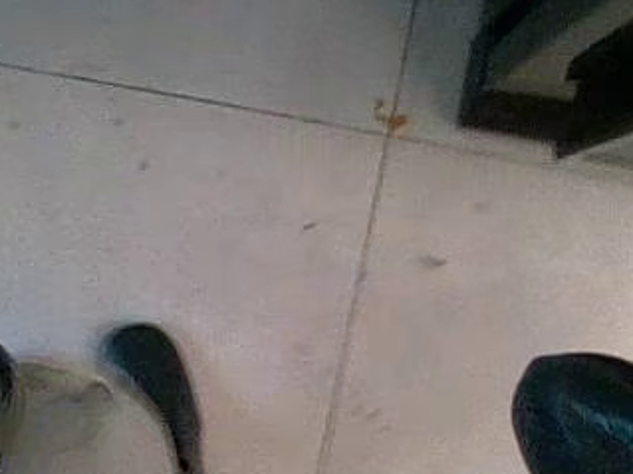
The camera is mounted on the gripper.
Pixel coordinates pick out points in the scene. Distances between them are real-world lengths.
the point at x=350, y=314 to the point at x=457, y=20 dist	24 cm
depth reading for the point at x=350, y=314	63 cm
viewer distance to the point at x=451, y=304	64 cm
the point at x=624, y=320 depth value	65 cm
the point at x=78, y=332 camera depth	62 cm
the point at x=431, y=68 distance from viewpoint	64 cm
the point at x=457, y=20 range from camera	64 cm
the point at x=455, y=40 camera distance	64 cm
